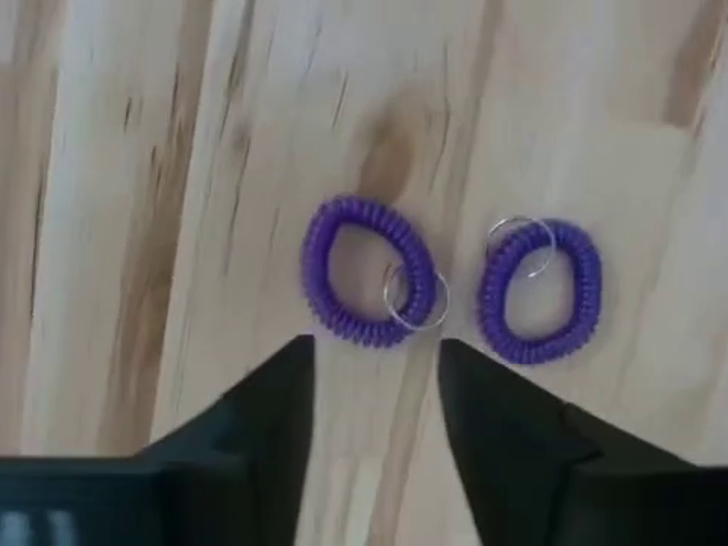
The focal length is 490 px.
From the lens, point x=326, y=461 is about 18 centimeters away.
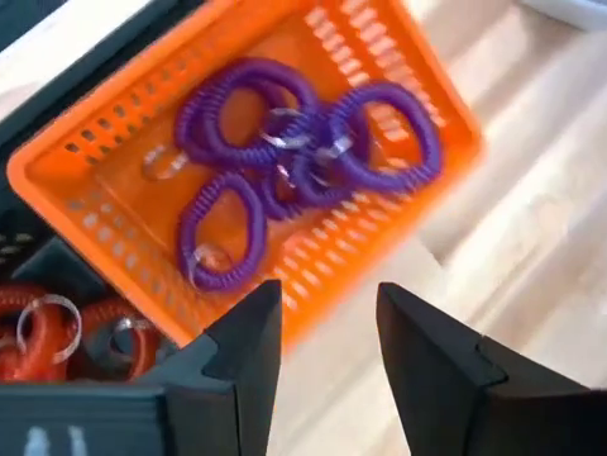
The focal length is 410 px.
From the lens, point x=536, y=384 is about 6 centimeters away.
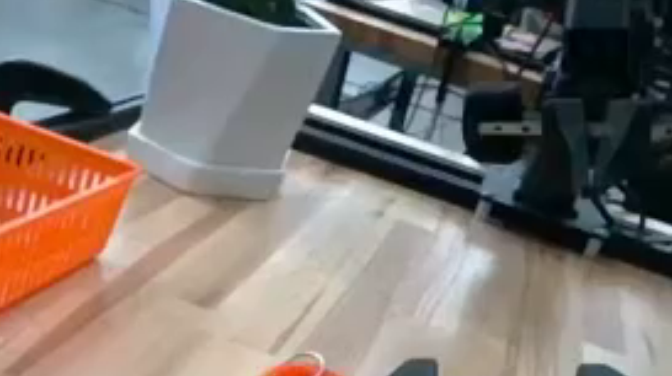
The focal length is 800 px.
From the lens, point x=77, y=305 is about 41 centimeters away.
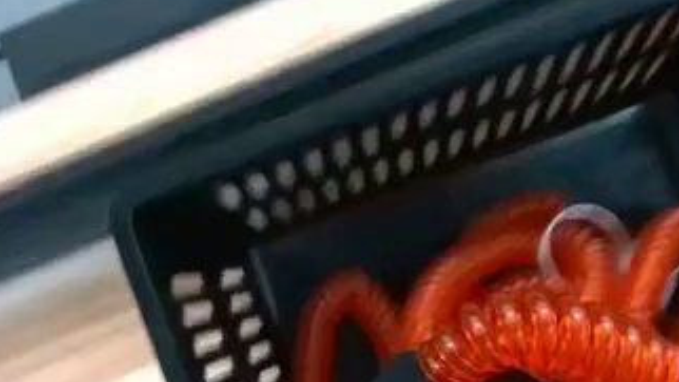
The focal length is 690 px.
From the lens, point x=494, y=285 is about 16 centimeters away.
